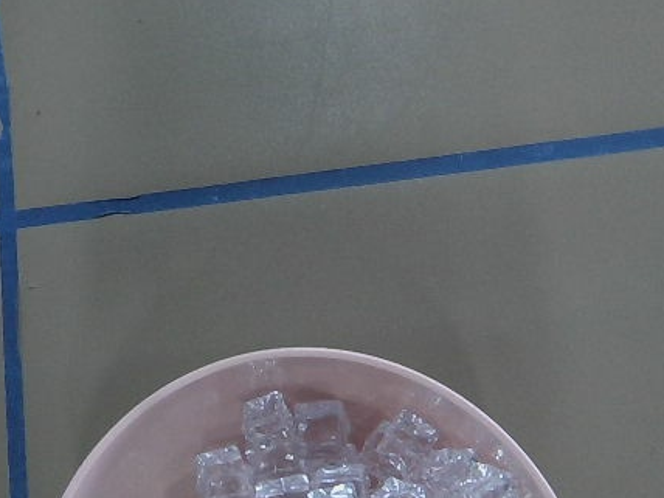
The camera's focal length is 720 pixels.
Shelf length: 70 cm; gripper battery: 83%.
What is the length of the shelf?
70 cm
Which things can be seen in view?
A pink bowl, clear cubes and blue tape on a greyish surface.
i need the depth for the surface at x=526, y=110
38 centimeters, roughly.
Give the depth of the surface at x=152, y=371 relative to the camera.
36 centimeters.
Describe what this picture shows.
A round pink container holding clear, ice-like cubes sits on a plain greyish surface marked with strips of blue tape.
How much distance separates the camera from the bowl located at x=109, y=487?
28 centimeters from the camera.
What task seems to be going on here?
Possibly picking up or scooping clear cubes
